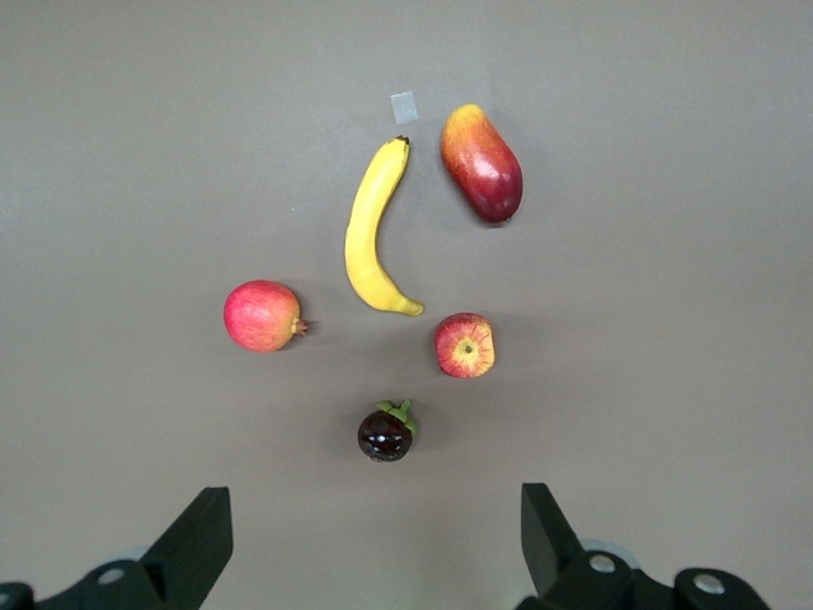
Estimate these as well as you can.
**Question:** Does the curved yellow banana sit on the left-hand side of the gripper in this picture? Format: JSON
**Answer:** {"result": true}

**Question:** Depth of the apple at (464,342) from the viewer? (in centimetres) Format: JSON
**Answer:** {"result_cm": 50.7}

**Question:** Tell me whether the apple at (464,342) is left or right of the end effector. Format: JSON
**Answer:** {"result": "right"}

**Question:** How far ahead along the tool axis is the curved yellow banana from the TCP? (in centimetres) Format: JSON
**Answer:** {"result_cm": 37.2}

